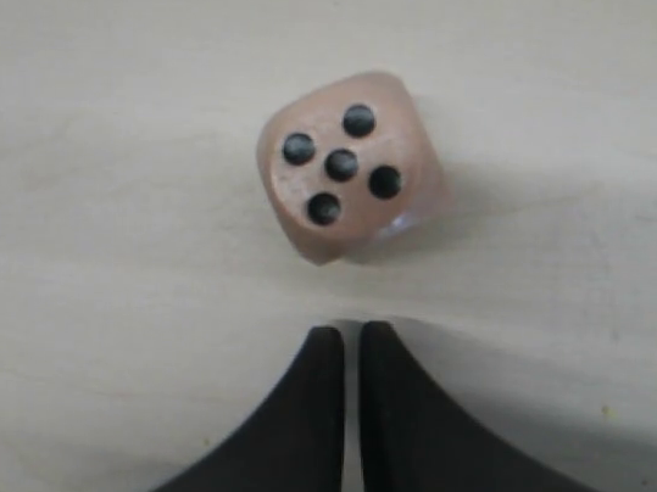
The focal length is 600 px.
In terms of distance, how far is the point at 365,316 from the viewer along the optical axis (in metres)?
0.131

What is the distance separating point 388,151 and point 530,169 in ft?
0.132

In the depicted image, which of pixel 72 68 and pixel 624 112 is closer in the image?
pixel 624 112

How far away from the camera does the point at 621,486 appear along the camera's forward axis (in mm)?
124

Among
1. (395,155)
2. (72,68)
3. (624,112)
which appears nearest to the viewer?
(395,155)

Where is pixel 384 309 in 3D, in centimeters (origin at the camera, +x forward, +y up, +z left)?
(13.1, -1.4, -1.2)

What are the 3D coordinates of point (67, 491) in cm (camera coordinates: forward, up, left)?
(14.5, -5.8, 6.2)

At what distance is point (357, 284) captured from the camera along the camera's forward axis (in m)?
0.131

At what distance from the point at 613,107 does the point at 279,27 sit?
72 millimetres

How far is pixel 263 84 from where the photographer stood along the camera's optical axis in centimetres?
13.4

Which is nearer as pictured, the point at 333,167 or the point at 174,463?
the point at 333,167

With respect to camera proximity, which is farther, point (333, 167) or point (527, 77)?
point (527, 77)

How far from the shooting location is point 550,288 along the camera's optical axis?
125 millimetres

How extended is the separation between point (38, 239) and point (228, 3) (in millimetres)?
71

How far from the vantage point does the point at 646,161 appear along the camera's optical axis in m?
0.121

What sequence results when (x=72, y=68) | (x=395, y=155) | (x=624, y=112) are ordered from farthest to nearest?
1. (x=72, y=68)
2. (x=624, y=112)
3. (x=395, y=155)

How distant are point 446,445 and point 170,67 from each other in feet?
0.342

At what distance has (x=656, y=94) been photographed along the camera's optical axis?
0.120 m

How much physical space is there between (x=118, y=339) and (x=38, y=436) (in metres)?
0.032

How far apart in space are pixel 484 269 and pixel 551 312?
0.62 inches

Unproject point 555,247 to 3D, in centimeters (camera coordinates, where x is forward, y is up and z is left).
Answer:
(12.4, 0.0, -4.7)

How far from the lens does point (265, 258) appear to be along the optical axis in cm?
13.5

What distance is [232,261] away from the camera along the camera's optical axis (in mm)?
136
